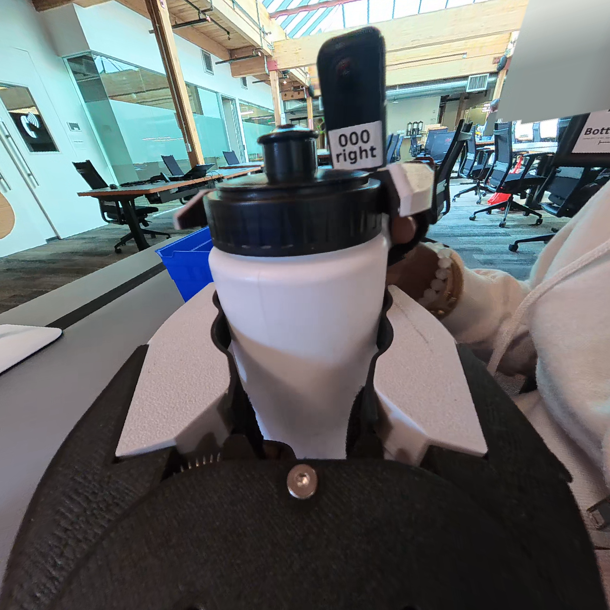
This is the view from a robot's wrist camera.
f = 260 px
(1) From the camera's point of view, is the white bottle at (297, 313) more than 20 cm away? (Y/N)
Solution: N
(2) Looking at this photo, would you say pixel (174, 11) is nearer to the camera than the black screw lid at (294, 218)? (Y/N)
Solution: N
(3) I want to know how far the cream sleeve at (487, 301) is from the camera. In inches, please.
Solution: approx. 10.2 in
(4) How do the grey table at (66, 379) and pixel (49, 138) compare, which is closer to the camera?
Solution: the grey table at (66, 379)
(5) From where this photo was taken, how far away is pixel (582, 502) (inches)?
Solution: approx. 5.9 in
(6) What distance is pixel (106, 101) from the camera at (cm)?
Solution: approx. 419.2 cm
